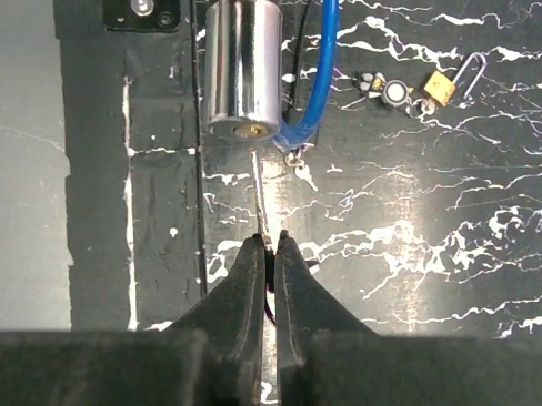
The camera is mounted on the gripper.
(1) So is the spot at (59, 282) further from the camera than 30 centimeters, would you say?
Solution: Yes
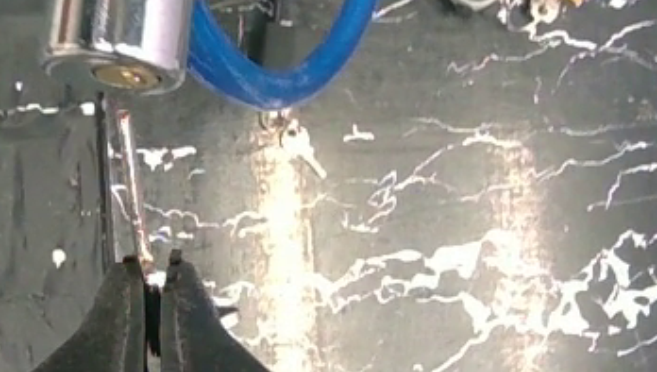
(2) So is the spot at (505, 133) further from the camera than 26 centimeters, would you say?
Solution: Yes
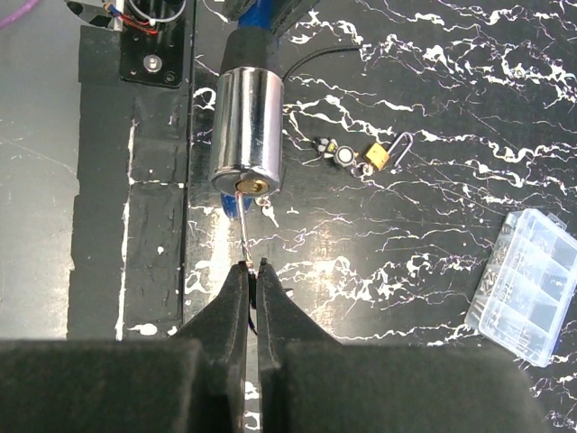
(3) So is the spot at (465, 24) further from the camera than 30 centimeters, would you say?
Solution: Yes
